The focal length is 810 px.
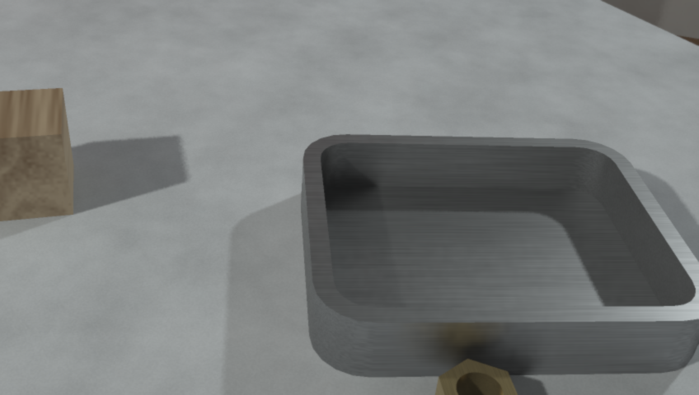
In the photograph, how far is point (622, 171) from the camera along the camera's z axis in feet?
1.250

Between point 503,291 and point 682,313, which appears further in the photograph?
point 503,291

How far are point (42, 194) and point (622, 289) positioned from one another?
257 millimetres

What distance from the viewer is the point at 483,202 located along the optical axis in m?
0.395

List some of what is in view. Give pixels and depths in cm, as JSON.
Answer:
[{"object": "tray", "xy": [490, 254], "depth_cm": 36.2}]

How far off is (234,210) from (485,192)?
4.89 inches

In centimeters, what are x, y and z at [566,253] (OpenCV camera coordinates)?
(9.8, 2.6, 36.6)

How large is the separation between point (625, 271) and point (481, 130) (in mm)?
132

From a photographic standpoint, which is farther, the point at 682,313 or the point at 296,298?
the point at 296,298

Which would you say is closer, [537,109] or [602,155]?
[602,155]

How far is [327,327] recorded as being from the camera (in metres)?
0.295

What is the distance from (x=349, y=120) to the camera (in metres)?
0.458

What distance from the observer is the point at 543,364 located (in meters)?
0.305

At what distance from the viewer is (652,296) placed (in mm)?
346

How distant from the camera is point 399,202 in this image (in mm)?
390

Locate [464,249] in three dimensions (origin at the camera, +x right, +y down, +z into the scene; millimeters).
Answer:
(52, 23, 363)

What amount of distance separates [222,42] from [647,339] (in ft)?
1.106

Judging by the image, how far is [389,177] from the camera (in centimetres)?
39.7
